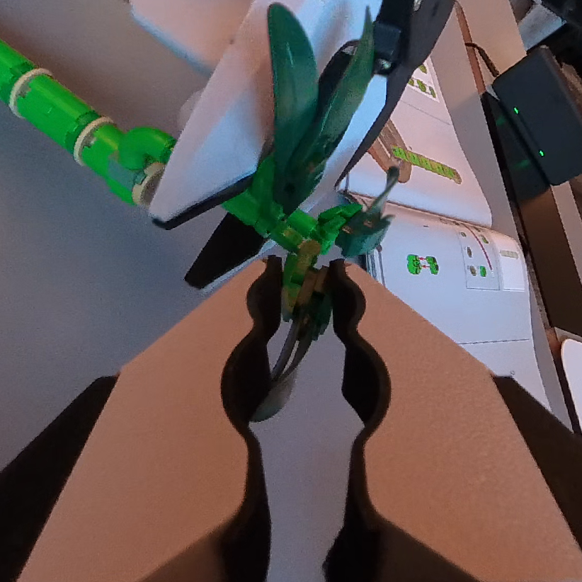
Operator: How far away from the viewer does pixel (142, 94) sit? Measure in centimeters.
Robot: 25.8 centimeters.
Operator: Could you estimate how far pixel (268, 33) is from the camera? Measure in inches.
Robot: 5.1 inches.
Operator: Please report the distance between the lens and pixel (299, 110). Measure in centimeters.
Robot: 13.4 centimeters.
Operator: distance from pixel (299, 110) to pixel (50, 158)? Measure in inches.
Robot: 4.7 inches.
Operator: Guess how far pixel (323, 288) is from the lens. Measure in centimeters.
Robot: 13.7 centimeters.
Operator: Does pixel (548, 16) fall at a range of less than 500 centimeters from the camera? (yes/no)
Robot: Yes.
